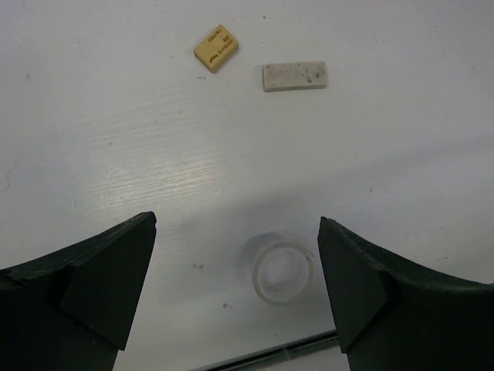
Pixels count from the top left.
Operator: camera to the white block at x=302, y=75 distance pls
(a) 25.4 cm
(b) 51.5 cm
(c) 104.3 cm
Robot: a
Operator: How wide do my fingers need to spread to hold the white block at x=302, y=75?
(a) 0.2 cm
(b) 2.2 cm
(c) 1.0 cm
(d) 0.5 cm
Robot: b
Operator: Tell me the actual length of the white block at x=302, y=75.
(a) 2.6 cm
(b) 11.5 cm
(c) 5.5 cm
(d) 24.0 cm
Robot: c
